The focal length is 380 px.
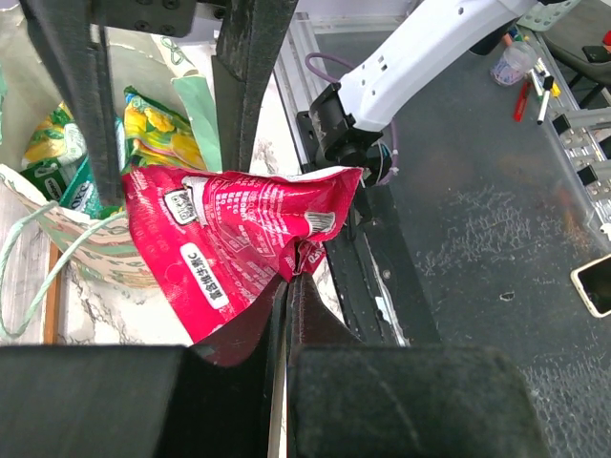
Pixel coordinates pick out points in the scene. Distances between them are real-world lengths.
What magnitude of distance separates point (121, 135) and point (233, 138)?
0.285 m

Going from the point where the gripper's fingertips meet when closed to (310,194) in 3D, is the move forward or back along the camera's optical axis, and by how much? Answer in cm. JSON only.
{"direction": "back", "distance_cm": 3.2}

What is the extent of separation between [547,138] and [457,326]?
42.0cm

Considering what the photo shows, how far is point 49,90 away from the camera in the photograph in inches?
13.99

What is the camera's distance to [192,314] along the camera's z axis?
15.5 cm

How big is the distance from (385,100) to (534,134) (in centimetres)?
44.4

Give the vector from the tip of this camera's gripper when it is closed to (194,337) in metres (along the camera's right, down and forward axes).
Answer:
(-0.041, 0.025, 0.008)

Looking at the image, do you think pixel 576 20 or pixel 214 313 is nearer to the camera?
pixel 214 313

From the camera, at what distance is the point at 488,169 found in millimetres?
640

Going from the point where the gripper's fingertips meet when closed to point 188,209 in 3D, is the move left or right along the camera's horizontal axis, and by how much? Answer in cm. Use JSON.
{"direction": "left", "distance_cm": 3.8}

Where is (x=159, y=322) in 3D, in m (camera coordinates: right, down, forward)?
(-0.183, 0.109, 0.457)

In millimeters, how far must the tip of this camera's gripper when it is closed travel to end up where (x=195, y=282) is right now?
39

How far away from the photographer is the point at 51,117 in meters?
0.350

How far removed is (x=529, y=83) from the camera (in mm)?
729

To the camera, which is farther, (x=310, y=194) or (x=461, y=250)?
(x=461, y=250)

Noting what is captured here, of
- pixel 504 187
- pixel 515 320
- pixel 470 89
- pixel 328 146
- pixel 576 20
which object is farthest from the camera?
pixel 576 20

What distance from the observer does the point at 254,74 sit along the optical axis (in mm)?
130

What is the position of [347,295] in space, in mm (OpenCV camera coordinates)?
(54, 85, 518)

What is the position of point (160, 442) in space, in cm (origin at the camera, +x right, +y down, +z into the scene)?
(-1.2, 1.6, 2.9)

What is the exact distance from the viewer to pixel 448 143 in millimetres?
641

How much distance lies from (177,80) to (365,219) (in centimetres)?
33.3

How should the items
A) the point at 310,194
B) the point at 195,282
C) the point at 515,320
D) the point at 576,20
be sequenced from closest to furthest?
the point at 310,194
the point at 195,282
the point at 515,320
the point at 576,20

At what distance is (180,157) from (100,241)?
0.139m

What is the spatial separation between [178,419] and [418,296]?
0.537 metres

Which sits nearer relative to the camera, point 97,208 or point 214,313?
point 214,313

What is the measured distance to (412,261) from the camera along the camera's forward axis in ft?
1.816

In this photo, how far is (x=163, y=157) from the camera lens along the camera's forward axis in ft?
1.190
